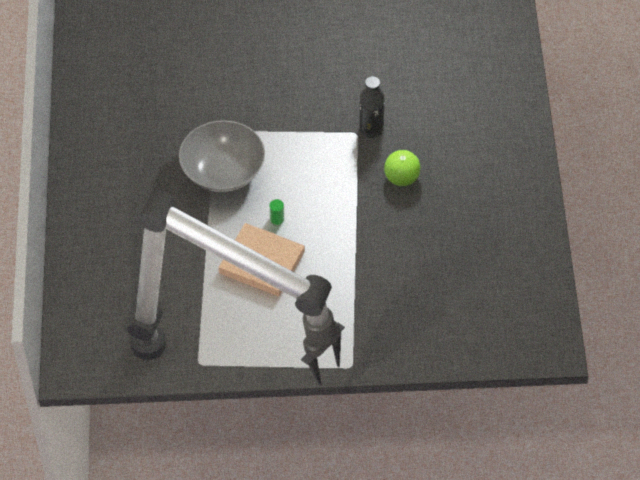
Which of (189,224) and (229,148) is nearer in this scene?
(189,224)

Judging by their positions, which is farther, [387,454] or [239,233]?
[387,454]

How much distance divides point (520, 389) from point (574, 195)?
2.097 feet

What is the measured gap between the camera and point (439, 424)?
504.8cm

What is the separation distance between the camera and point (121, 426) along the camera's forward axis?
16.569ft

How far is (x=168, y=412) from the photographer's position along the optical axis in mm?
5073

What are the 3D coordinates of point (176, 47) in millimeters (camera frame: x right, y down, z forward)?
(-326, -437, 4545)

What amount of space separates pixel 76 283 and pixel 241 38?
29.37 inches

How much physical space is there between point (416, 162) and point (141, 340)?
2.354 ft

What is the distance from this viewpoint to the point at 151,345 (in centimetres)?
404.6

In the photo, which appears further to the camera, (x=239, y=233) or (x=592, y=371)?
(x=592, y=371)

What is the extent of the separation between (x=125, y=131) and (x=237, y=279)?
18.61 inches

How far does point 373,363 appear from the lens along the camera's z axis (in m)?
4.06

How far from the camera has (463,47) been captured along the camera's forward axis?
4539mm

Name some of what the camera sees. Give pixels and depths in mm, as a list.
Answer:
- bottle [372, 109]: 4311 mm
- bowl [222, 155]: 4360 mm

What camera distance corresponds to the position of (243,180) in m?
4.31

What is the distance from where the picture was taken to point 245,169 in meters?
4.34

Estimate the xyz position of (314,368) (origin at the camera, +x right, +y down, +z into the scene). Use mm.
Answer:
(-11, 247, 3852)
